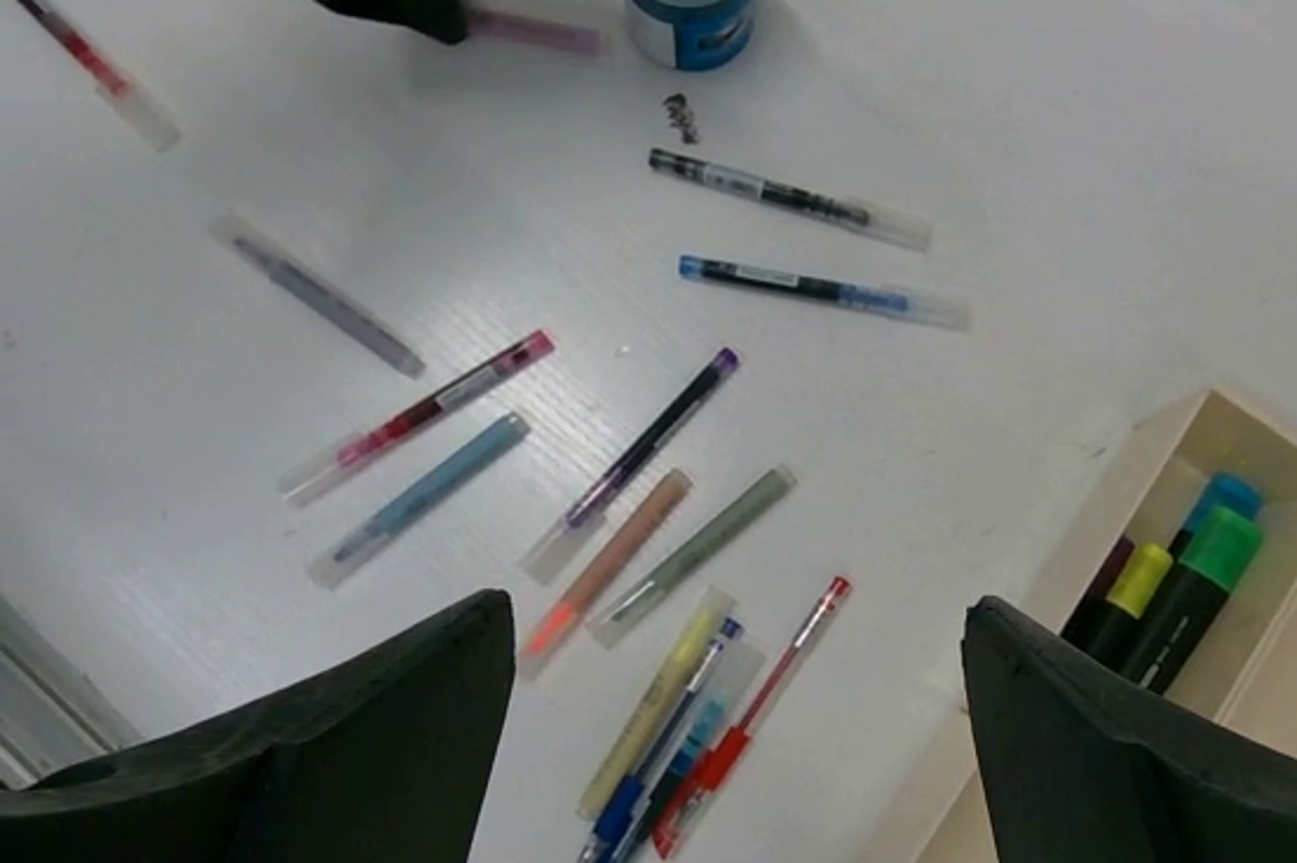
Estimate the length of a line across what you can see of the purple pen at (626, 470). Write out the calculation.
Physical size ≈ 13.9 cm
Opposite edges: (533, 572), (735, 353)
Apparent size = √((735 − 533)² + (572 − 353)²) = 298 px
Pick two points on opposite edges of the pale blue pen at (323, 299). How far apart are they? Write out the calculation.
Physical size ≈ 12.5 cm
Opposite edges: (218, 221), (419, 371)
Apparent size = √((419 − 218)² + (371 − 221)²) = 251 px
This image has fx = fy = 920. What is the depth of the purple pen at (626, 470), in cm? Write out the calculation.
Depth = focal length × physical size / apparent size = 920 × 13.9 / 298 = 42.9 cm
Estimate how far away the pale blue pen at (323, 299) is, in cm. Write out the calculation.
Depth = focal length × physical size / apparent size = 920 × 12.5 / 251 = 45.8 cm
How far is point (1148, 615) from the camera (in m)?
0.409
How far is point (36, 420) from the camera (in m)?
0.427
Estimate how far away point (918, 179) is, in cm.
45.9
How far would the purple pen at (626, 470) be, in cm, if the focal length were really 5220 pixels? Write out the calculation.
Depth = focal length × physical size / apparent size = 5220 × 13.9 / 298 = 243.5 cm
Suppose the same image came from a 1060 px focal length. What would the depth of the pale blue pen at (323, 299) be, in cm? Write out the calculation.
Depth = focal length × physical size / apparent size = 1060 × 12.5 / 251 = 52.8 cm
